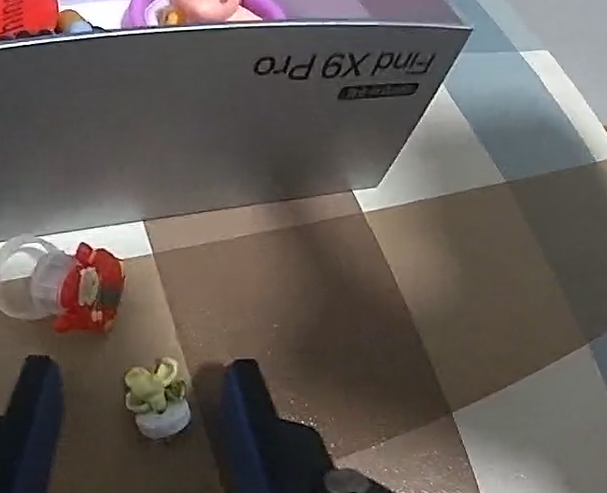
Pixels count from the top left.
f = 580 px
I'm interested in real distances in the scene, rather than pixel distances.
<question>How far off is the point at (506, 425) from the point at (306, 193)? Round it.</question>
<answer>9 cm</answer>
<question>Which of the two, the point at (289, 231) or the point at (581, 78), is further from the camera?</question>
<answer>The point at (581, 78)</answer>
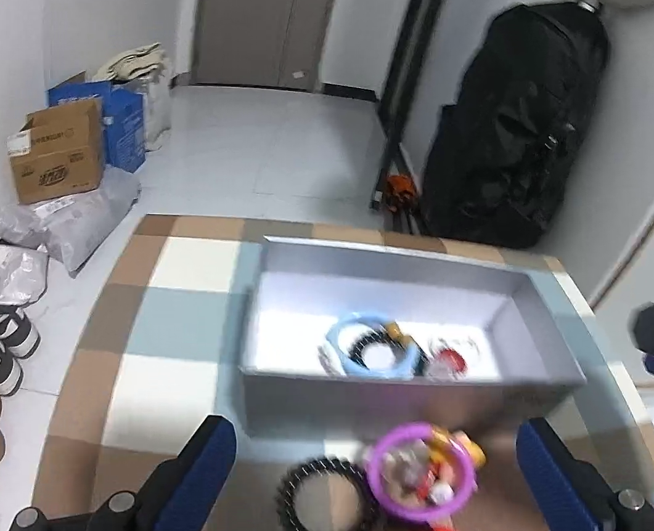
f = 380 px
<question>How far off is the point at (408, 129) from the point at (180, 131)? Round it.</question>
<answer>100 cm</answer>
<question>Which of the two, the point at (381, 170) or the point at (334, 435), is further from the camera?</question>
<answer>The point at (381, 170)</answer>
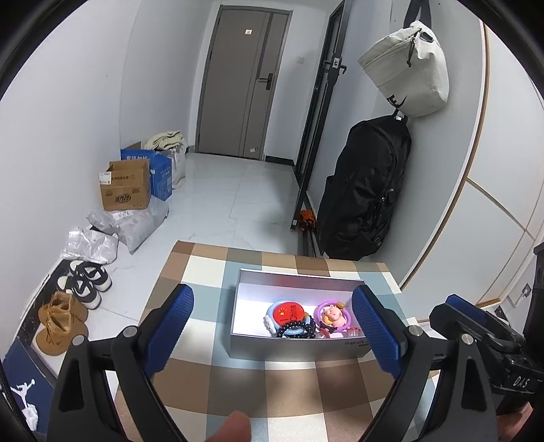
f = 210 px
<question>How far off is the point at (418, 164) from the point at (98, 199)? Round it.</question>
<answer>140 cm</answer>
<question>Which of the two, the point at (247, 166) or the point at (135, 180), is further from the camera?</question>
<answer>The point at (247, 166)</answer>
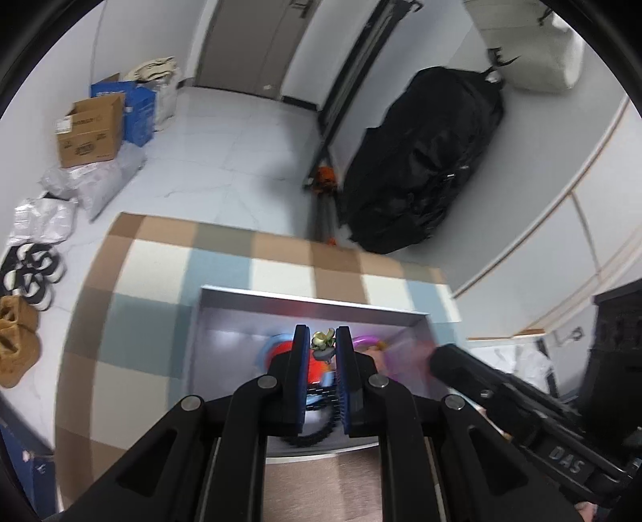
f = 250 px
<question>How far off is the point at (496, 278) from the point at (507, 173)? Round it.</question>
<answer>21 cm</answer>
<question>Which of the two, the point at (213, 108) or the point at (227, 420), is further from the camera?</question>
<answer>The point at (213, 108)</answer>
